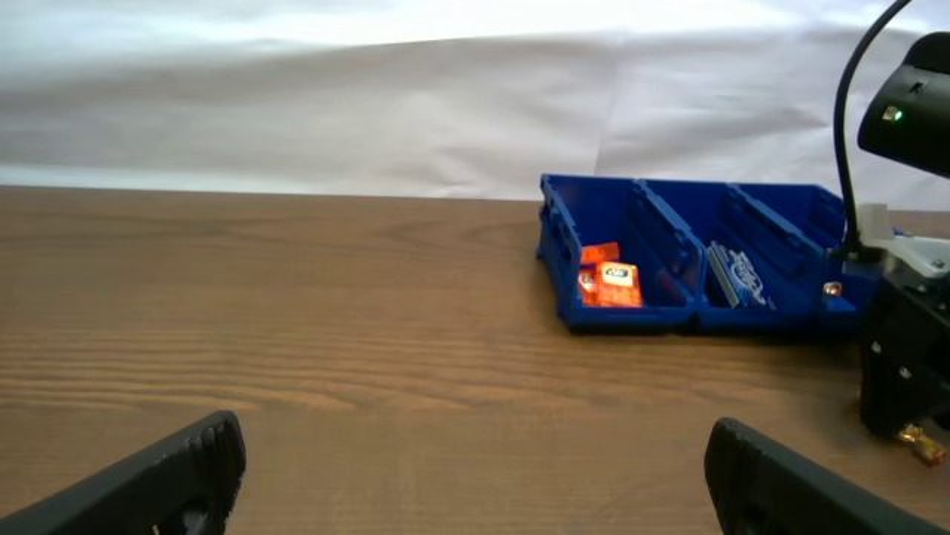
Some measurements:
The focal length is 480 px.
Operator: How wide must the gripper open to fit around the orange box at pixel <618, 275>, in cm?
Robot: 4 centimetres.
